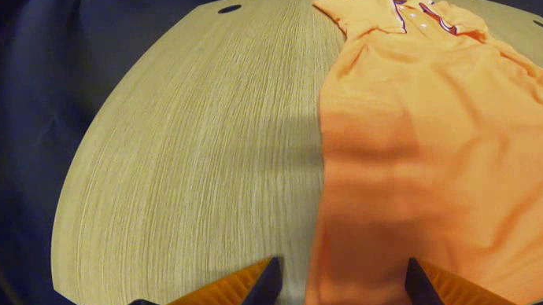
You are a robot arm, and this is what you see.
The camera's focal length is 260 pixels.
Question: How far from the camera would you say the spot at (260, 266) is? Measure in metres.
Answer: 0.137

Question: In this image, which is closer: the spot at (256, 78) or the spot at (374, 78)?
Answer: spot at (374, 78)

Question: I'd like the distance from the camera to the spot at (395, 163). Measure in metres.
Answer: 0.169

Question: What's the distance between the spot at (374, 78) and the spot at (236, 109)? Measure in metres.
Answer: 0.146

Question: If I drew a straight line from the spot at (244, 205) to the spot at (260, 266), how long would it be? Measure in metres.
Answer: 0.059

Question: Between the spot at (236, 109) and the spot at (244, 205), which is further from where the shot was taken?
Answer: spot at (236, 109)

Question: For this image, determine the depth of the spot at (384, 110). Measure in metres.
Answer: 0.203

